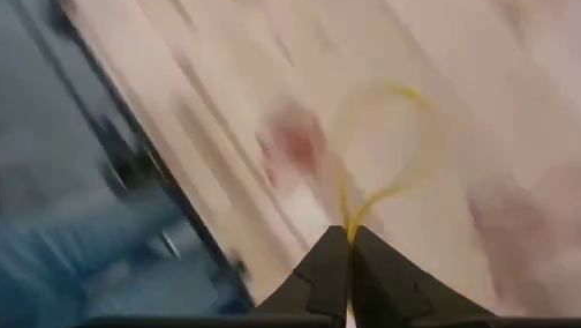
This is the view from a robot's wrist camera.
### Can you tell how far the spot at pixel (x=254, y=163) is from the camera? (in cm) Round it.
About 33 centimeters from the camera.

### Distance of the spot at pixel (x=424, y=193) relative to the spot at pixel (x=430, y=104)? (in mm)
Somewhere around 60 millimeters.

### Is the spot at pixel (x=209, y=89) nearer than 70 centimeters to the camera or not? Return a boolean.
True

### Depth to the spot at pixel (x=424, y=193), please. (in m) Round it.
I'd say 0.25 meters.

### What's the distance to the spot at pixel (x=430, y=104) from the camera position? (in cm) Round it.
Approximately 23 centimeters.

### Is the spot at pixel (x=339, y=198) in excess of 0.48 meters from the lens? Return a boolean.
False

